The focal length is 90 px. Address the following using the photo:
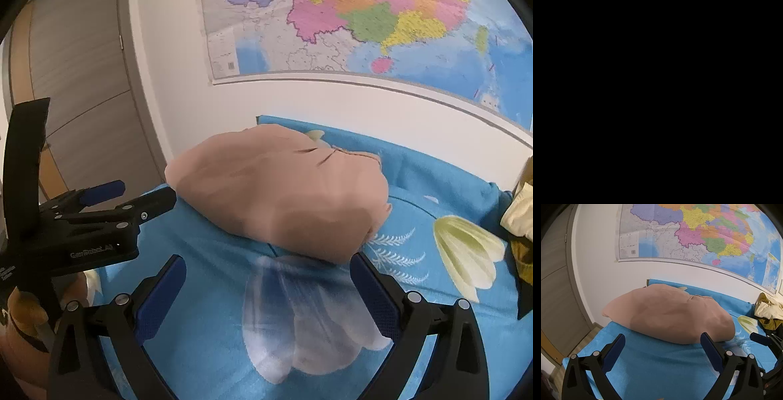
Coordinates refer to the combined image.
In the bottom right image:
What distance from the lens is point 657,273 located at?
0.423 meters

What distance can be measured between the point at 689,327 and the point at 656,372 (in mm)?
123

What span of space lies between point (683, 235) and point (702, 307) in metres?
0.295

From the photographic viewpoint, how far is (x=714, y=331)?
0.196 meters

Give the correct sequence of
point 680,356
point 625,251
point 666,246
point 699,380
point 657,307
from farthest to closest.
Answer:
point 625,251, point 666,246, point 657,307, point 680,356, point 699,380

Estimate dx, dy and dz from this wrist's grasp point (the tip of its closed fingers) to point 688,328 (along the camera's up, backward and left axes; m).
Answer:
(-0.010, -0.072, -0.059)

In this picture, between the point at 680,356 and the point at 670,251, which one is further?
the point at 670,251

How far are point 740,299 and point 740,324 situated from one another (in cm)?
15.1

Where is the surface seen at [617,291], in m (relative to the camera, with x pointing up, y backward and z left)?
(0.118, -0.589, 0.310)

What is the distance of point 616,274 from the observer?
0.507 meters

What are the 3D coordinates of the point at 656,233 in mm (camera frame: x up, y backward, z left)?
(328, -309, 26)

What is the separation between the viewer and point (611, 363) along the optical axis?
0.224 feet

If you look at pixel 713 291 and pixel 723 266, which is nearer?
pixel 723 266

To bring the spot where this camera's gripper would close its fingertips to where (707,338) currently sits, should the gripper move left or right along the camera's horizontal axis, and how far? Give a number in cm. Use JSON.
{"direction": "right", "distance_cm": 5.1}

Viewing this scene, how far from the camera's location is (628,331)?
9.38 inches

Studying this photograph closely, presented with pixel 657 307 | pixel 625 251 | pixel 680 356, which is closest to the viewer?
pixel 680 356

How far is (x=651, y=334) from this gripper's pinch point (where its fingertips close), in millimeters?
94

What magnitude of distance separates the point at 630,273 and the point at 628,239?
0.193 metres

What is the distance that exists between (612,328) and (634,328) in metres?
0.073

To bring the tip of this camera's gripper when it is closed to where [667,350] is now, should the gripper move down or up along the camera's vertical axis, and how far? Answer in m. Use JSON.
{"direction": "down", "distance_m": 0.061}

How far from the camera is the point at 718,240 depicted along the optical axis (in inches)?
9.57

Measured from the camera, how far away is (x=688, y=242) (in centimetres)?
29.5

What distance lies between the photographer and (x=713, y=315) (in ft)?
0.713

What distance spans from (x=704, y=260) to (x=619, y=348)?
39.4cm

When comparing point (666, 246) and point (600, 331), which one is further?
point (666, 246)

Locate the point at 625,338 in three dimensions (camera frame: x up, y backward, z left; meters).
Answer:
(-0.076, -0.219, 0.093)

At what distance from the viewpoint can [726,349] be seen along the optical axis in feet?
0.595
